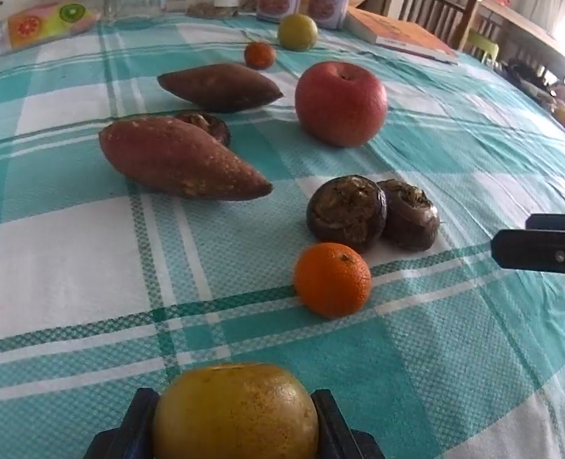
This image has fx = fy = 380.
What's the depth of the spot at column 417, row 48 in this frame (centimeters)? Depth: 58.2 cm.
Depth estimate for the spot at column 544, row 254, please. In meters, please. Looks like 0.143 m.
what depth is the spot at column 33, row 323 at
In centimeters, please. 13.5 cm or so.
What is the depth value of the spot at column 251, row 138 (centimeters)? Roughly 26.6 cm.
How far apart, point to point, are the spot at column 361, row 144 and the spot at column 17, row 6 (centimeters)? About 273.8 cm.
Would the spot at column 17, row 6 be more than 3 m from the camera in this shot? no
